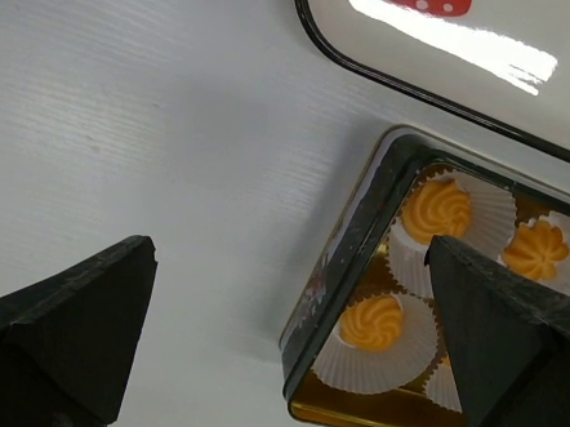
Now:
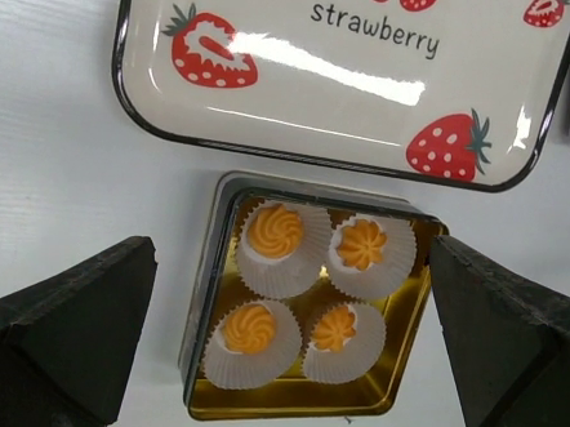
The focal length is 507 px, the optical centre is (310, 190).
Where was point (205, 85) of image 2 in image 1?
[402, 4]
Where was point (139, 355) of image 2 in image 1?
[239, 321]
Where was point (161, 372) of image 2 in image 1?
[263, 347]
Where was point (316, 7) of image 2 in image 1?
out of view
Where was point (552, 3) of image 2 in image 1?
out of view
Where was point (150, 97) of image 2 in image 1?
[330, 4]
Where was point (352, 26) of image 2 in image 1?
out of view
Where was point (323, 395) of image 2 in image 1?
[441, 422]
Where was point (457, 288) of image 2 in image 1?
on the gripper
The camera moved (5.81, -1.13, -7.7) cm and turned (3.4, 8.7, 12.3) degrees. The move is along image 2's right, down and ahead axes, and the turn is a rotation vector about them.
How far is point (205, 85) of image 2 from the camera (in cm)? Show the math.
Same point in image 1: (402, 4)
Lens distortion: small
With the camera's turn undone = (402, 4) rotated by (-3.4, -8.7, -12.3) degrees = (286, 32)
Shift in x = 286 - 205 = 81 px
Pixels from centre = 286 - 310 = -24 px
Depth = (focal length * move right - pixels from centre * move ahead) / shift = (507 * 5.81 - (-24) * (-7.7)) / 81 = (2945.67 - 184.8) / 81 = 2760.87 / 81 = 34.1 cm
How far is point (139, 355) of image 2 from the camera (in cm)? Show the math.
Same point in image 1: (239, 321)
Lens distortion: small
With the camera's turn undone = (239, 321) rotated by (-3.4, -8.7, -12.3) degrees = (192, 379)
Shift in x = 192 - 139 = 53 px
Pixels from centre = 192 - 310 = -118 px
Depth = (focal length * move right - pixels from centre * move ahead) / shift = (507 * 5.81 - (-118) * (-7.7)) / 53 = (2945.67 - 908.6) / 53 = 2037.07 / 53 = 38.4 cm
